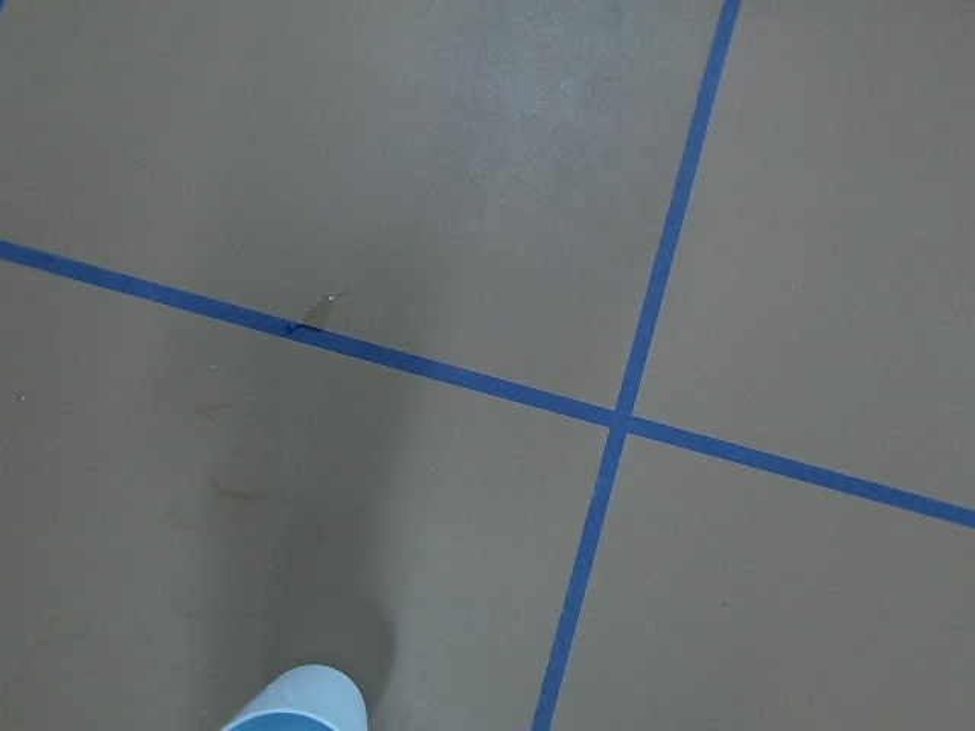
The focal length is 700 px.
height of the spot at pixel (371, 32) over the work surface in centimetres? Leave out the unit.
0.0
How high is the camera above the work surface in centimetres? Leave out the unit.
39.8
